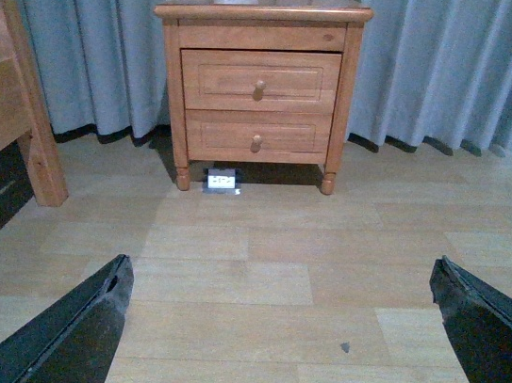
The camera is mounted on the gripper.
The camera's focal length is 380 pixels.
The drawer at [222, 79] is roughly 13.4 cm across.
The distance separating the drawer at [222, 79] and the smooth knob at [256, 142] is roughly 17.5 cm.
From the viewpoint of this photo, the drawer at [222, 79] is 88.3 cm away.
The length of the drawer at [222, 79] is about 36.0 cm.
